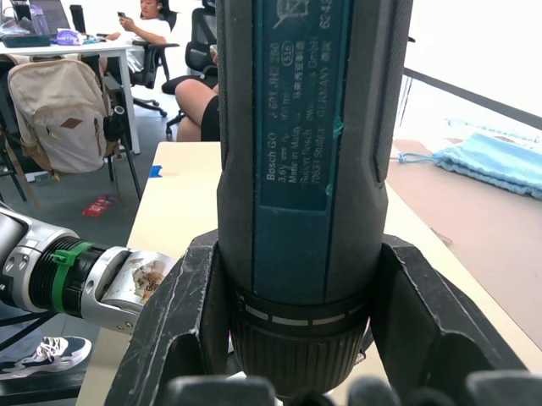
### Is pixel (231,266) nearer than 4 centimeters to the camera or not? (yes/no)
no

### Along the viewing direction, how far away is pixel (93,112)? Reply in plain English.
About 115.7 centimeters.

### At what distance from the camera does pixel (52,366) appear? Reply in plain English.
94.0 centimeters or so.

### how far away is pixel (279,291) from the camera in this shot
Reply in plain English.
Its depth is about 6.9 centimeters.

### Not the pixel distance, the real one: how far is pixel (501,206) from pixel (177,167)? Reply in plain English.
Around 51.9 centimeters, point to point.

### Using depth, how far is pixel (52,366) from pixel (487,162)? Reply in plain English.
Somewhere around 120.0 centimeters.

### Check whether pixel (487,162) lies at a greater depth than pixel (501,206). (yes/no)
yes

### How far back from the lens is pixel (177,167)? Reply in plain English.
About 56.1 centimeters from the camera.

